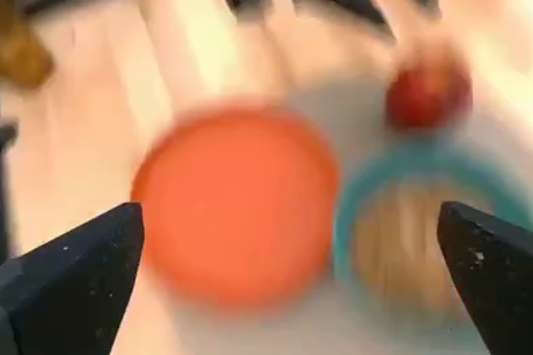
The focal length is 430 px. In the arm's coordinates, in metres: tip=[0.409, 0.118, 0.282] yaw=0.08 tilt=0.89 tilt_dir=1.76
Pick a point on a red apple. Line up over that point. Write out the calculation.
Red apple: at (429, 94)
Where the gripper would land: (312, 339)
Error right in the picture ≈ 0.109 m
Error up in the picture ≈ 0.179 m
Picture right, in the arm's axes = (cos(yaw), sin(yaw)) = (cos(0.08), sin(0.08)) = (0.997, 0.080)
Picture up, in the arm's axes = (-sin(yaw), cos(yaw)) = (-0.080, 0.997)
Move = error right * picture right + error up * picture up = 0.109 * (0.997, 0.080) + 0.179 * (-0.080, 0.997) = (0.094, 0.187) m
Target = tip + move = (0.409, 0.118) + (0.094, 0.187) = (0.503, 0.305) m
Distance to move = sqrt(0.094^2 + 0.187^2) = 0.209 m
Lined up to begin with (within 0.02 m)? 0.209 >= 0.02, so no
